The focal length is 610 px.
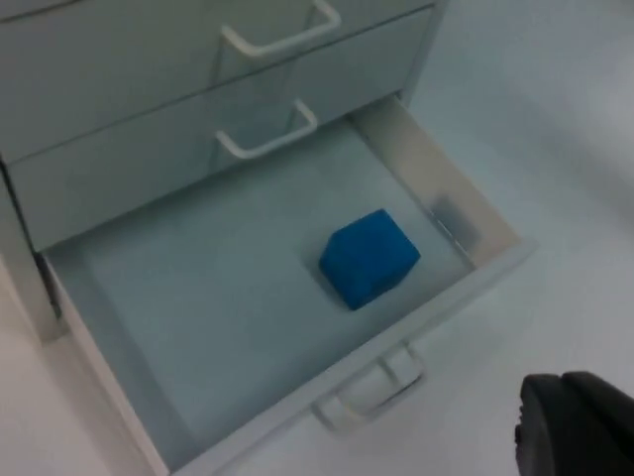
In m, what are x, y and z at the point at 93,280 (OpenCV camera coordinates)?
(-0.168, 0.023, 0.451)

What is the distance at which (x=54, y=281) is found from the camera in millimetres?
370

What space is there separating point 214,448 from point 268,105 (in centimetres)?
21.3

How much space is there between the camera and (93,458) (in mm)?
380

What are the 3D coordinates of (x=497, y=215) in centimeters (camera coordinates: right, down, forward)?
(14.4, -2.7, 49.5)

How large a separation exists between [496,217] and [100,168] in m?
0.310

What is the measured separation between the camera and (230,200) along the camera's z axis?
51.4 centimetres

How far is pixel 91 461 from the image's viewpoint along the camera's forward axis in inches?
14.93

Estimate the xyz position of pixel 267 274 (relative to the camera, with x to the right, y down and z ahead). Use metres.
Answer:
(-0.042, 0.020, 0.480)

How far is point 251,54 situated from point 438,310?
0.225 m

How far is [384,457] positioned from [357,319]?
0.105 metres

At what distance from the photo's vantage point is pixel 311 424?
0.415 meters

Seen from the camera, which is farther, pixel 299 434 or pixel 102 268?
pixel 102 268

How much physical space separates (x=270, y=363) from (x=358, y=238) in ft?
0.364

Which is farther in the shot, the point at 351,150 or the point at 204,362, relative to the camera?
the point at 351,150

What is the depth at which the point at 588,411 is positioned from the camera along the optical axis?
3.91 inches

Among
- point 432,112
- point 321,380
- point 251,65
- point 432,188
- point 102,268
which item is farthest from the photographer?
point 432,112

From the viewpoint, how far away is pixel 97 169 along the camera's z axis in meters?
0.332

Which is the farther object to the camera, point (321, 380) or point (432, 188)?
point (432, 188)

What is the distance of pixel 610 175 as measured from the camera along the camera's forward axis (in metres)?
0.614

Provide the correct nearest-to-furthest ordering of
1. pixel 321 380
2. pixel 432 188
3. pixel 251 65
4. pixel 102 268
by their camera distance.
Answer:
pixel 251 65
pixel 321 380
pixel 102 268
pixel 432 188

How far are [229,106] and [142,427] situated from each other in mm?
200

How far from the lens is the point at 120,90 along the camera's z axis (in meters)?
0.303
